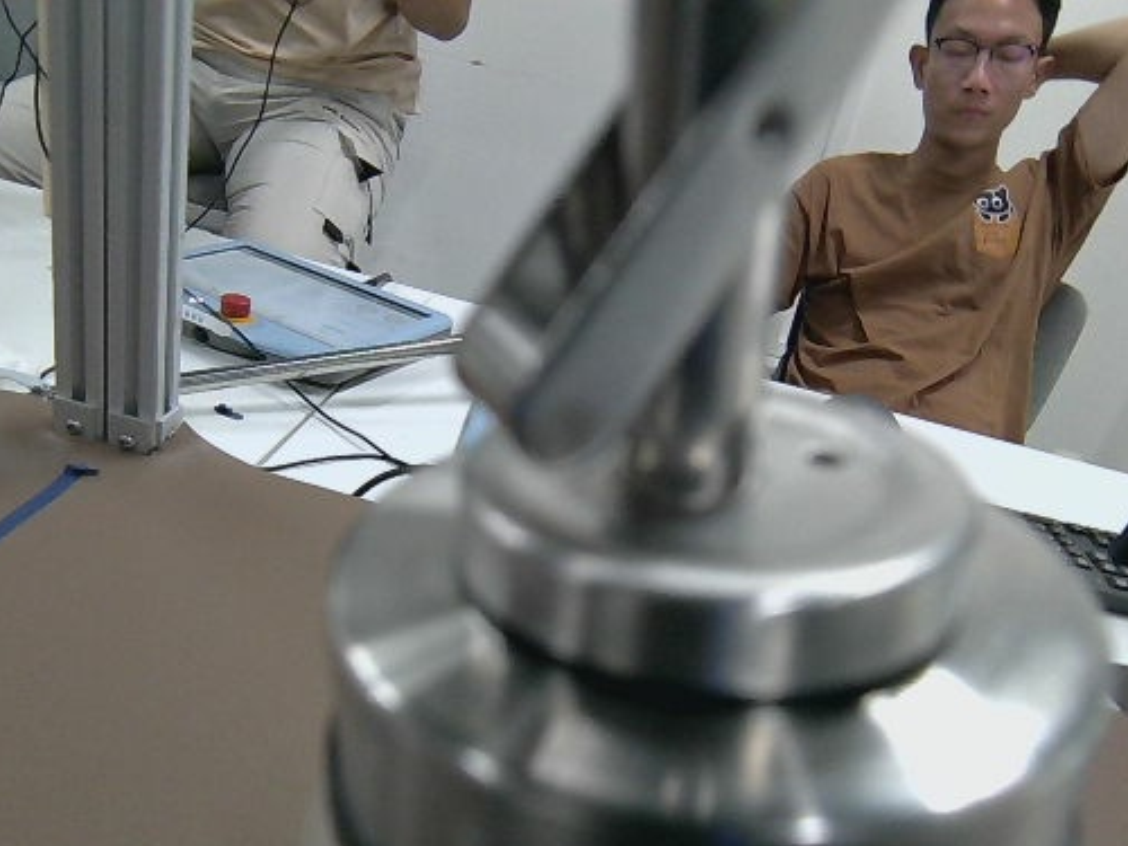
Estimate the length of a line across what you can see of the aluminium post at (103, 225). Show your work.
True size ≈ 6.7 cm
Edges: (53, 225), (183, 225)
Size in the image = 183 - 53 = 130 px
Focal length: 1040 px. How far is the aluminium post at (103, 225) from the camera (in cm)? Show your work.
Depth = focal length · true size / size in the image = 1040 · 6.7 / 130 = 53.6 cm
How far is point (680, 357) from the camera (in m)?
0.172
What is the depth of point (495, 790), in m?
0.188
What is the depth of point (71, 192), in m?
0.535
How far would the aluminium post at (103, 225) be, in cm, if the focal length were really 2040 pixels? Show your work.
Depth = focal length · true size / size in the image = 2040 · 6.7 / 130 = 105.1 cm
